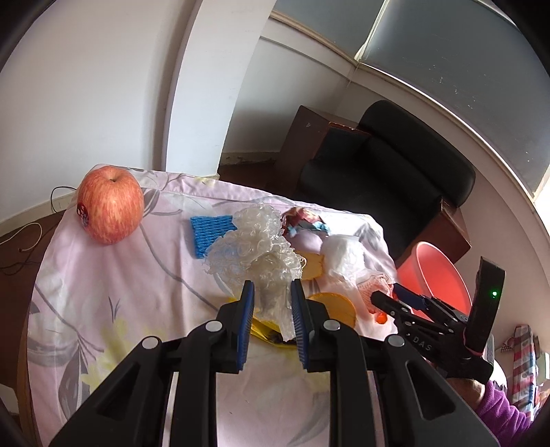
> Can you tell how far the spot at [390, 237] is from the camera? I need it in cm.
70.4 cm
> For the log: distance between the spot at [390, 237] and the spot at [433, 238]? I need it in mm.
173 mm
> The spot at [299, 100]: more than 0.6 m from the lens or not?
Yes
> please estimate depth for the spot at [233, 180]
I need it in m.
1.171 m
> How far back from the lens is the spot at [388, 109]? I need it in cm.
100.1 cm
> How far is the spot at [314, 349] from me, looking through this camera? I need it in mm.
69 mm
